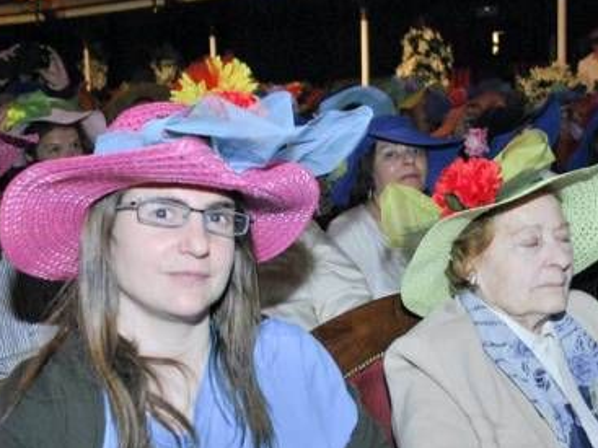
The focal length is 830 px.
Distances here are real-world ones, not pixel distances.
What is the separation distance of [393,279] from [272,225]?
1.68 m

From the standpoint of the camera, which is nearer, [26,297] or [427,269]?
[427,269]

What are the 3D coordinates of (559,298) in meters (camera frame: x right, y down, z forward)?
(0.63, 0.18, 2.00)

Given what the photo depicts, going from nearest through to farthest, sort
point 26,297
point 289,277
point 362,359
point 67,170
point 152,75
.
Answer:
point 67,170 → point 362,359 → point 26,297 → point 289,277 → point 152,75

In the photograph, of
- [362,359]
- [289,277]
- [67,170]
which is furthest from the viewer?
[289,277]

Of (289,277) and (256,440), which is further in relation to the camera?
(289,277)

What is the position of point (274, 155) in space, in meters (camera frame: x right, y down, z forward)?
(-0.05, -0.14, 1.71)

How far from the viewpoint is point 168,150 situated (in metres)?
1.48

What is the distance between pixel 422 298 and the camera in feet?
7.43

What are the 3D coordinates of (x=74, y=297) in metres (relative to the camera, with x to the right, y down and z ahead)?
(-0.45, 0.15, 1.71)

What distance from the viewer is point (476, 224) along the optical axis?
2.10 meters

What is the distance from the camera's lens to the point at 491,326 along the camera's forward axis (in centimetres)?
202

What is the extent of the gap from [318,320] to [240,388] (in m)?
1.40

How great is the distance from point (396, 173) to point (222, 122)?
8.01ft

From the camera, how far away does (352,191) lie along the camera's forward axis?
4089 millimetres

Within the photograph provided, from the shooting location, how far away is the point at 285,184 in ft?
5.79

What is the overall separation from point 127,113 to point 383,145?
242cm

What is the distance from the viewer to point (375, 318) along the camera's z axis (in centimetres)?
227

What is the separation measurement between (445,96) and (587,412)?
3.97 m

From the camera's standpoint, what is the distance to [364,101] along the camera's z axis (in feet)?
14.4

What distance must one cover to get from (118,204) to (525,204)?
1.01 meters

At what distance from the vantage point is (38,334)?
267 cm
